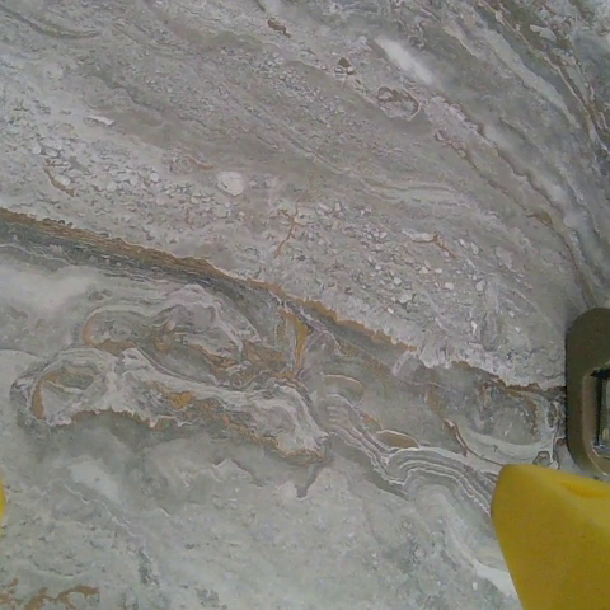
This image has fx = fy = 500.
the stapler seen at (605, 336) depth value ... 20 cm
the stapler seen at (605, 336) left or right of hand ... right
